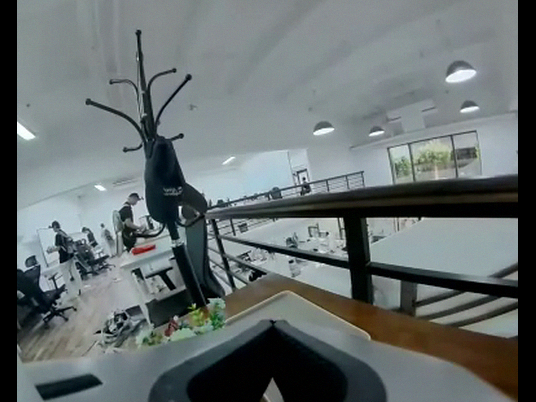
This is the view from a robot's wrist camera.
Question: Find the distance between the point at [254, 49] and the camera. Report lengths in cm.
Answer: 303 centimetres

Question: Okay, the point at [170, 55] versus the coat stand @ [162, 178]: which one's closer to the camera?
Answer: the coat stand @ [162, 178]

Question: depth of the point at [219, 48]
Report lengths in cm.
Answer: 284 centimetres

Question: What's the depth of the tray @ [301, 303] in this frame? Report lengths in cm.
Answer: 47 centimetres

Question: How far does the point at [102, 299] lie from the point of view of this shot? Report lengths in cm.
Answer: 256 centimetres

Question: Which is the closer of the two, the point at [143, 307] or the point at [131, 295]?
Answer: the point at [143, 307]

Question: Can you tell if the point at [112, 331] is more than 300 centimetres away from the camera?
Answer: no

